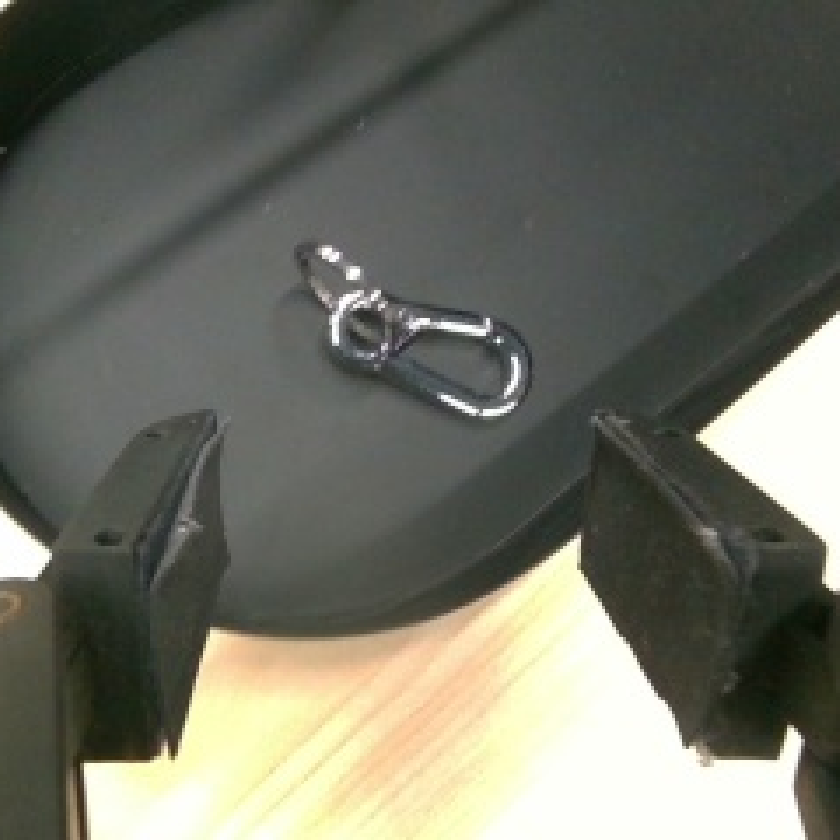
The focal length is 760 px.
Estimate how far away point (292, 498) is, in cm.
16.7
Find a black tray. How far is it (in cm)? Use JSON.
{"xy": [638, 176], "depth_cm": 19.8}
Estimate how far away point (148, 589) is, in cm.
7.2
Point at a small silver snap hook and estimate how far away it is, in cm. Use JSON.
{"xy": [376, 323], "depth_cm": 17.8}
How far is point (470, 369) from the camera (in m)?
0.179
